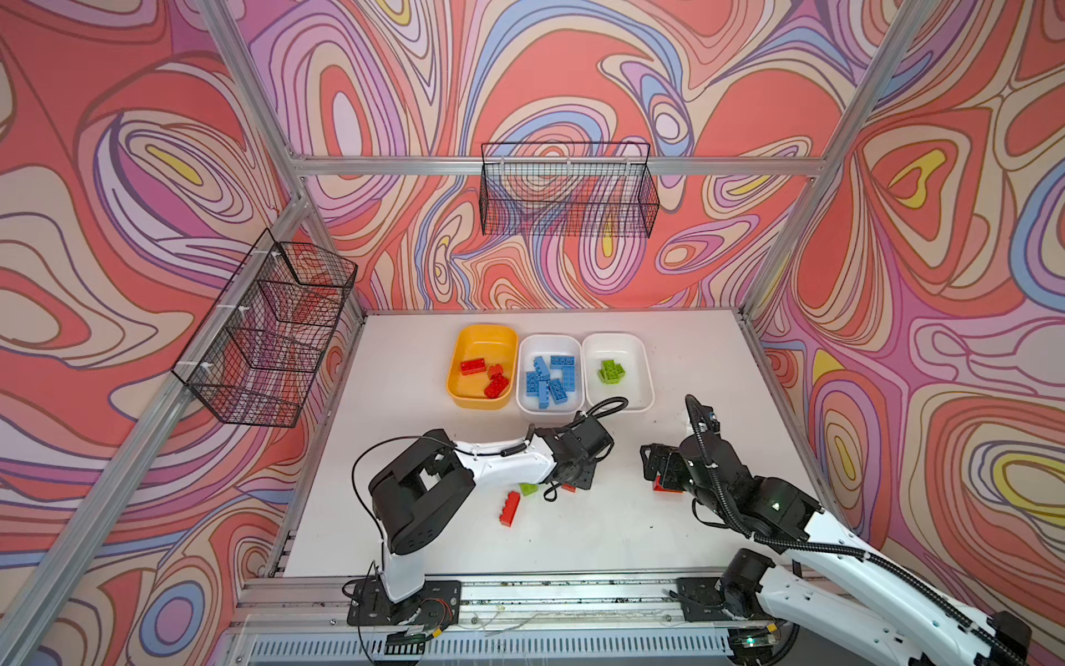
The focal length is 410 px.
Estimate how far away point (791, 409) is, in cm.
108.0
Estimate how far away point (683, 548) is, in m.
0.821
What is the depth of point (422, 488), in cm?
50.5
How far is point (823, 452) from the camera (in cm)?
96.6
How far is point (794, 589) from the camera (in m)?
0.610
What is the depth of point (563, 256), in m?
1.152
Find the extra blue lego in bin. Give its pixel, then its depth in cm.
(557, 391), 103.2 cm
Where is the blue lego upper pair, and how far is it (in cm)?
(542, 373), 106.5 cm
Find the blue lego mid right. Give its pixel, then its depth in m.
(556, 362), 1.089 m
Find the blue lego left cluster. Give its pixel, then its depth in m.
(532, 379), 1.051 m
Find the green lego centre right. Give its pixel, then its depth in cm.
(613, 378), 104.2 cm
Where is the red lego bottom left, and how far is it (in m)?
(510, 505), 0.843 m
